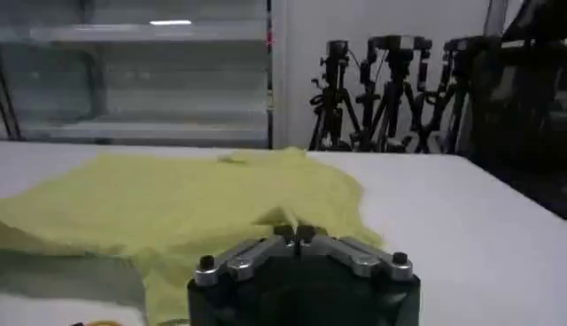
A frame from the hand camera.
Operator: Which of the surface at <503, 120> and the surface at <69, 104> is at the front, depth-wise?
Robot: surface at <503, 120>
Operator: Depth comparison between the surface at <343, 143> and the surface at <133, 154>: which is farther?
Robot: surface at <343, 143>
Operator: Determine whether the surface at <454, 24> is positioned farther from the camera than the surface at <431, 306>. Return a boolean.
Robot: True
Operator: How far into the scene is the surface at <45, 254>, counting from the camera? I need it in centimeters. Number only.
Robot: 30
Operator: What distance separates the surface at <503, 120> from the surface at <343, 143>? I need it in centimeters. Number only.
Robot: 56
Operator: how far is it the surface at <454, 24> to the surface at <45, 254>
I need it in centimeters. Number only.
Robot: 180
